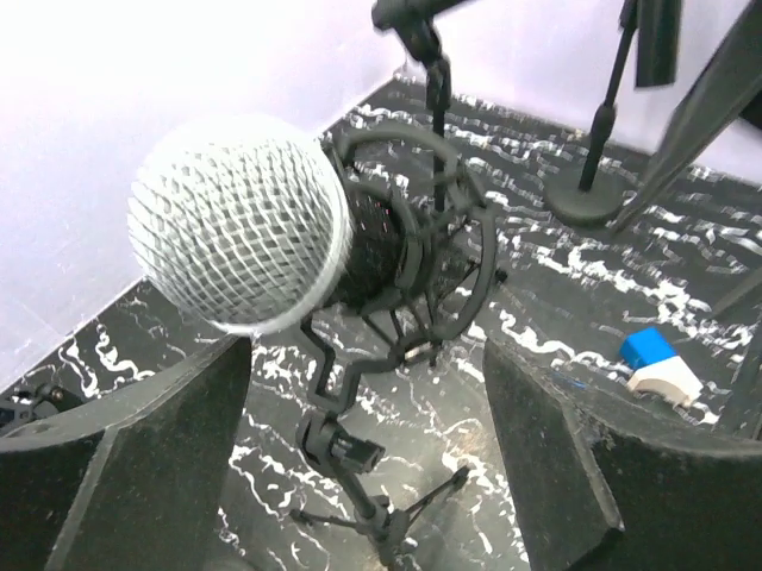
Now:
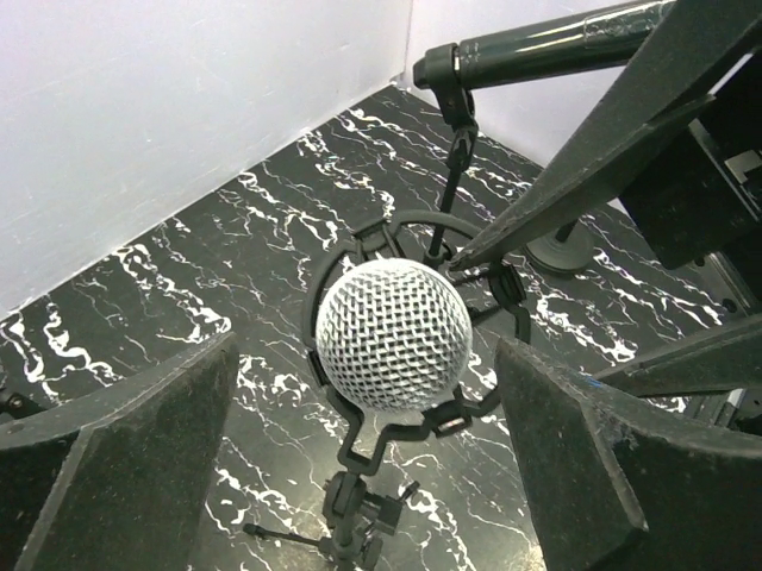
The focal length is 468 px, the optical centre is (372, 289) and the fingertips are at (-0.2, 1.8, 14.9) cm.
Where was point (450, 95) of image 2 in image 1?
[411, 29]
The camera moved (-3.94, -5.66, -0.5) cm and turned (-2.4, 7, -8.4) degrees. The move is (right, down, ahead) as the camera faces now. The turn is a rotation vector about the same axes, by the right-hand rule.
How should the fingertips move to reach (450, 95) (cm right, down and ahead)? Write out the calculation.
Match in image 1: (411, 29)
Lens distortion: small
Without the rotation = (411, 29) rotated by (2.4, -7, 8.4) degrees = (394, 9)
Shift in y = 9 − 95 = -86 px
Pixels from centre = 9 − 289 = -280 px
Depth = (focal length × move down − pixels from centre × move ahead) / shift = (468 × (-5.66) − (-280) × (-0.5)) / (-86) = (-2648.88 − 140) / (-86) = -2788.88 / (-86) = 32.4 cm
Right of the camera = (x − centre x) × depth / focal length = (450 − 372) × 32.4 / 468 = 5.4 cm
Down from the camera = (y − centre y) × depth / focal length = (95 − 289) × 32.4 / 468 = -13.4 cm
From the fingertips = (right, down, depth) − fingertips = (5.4, -13.4, 32.4) − (-0.2, 1.8, 14.9) = (5.6, -15.2, 17.5) cm
Is that point where the fingertips would close? no
